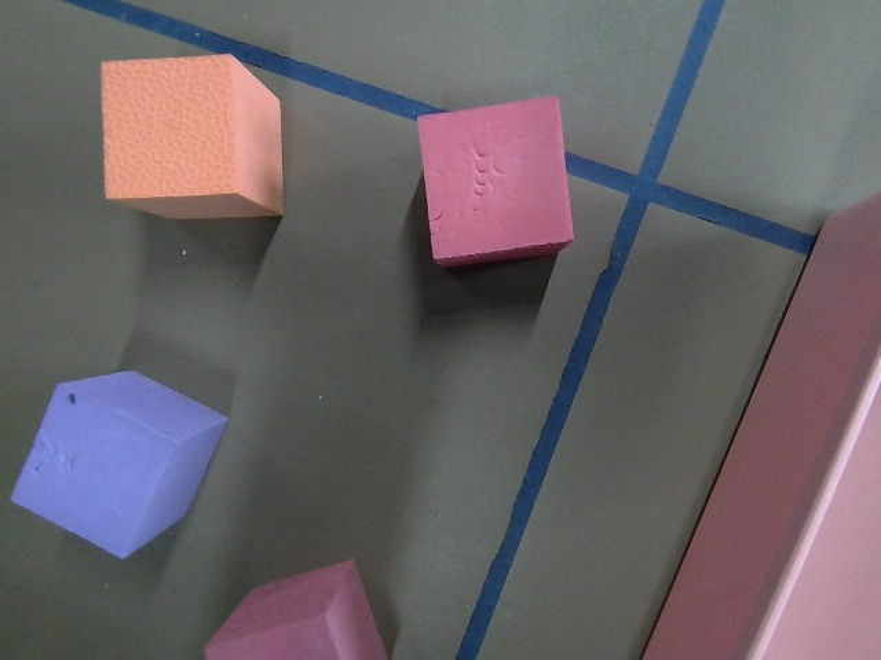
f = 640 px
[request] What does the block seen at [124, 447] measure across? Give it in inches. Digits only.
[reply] 3.2
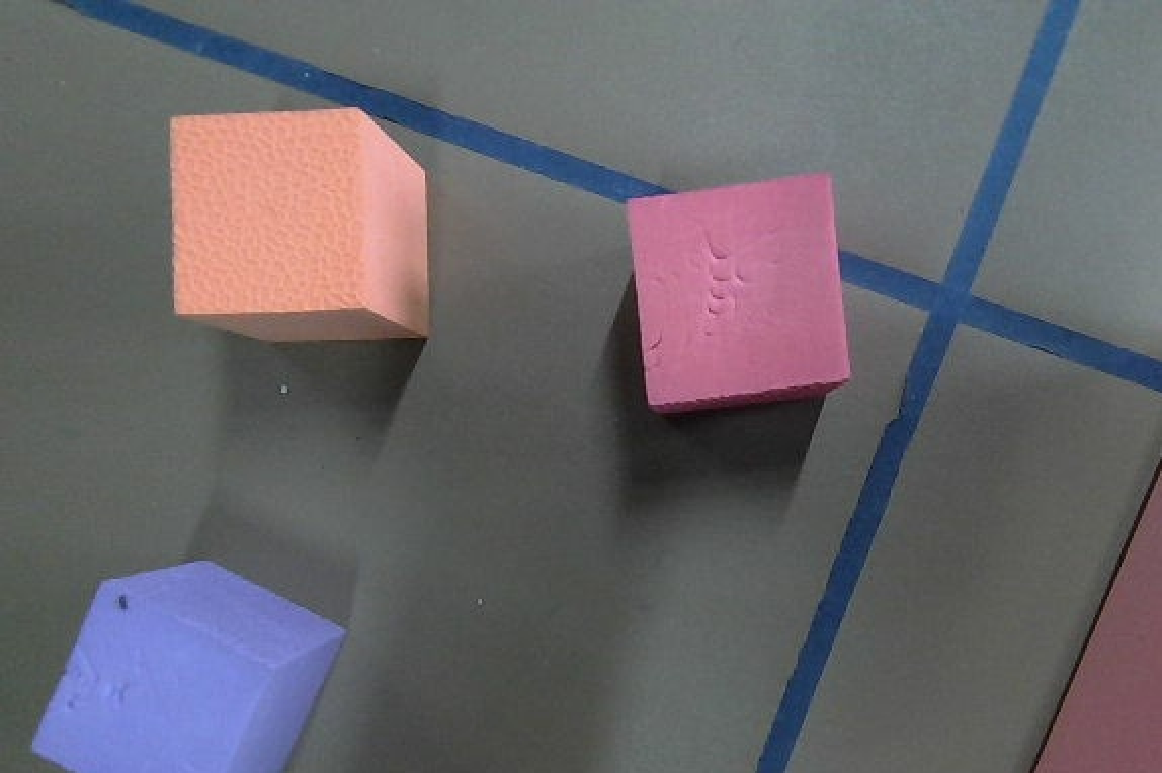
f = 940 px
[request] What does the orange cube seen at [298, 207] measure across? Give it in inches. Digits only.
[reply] 3.2
